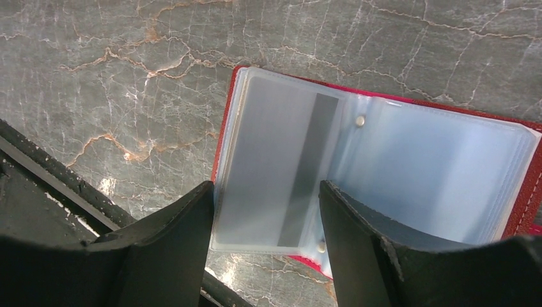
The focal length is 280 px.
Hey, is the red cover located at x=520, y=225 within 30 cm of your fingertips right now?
yes
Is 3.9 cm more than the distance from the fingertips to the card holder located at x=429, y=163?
no
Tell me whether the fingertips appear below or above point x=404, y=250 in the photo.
above
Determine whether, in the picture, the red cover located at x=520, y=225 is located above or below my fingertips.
below
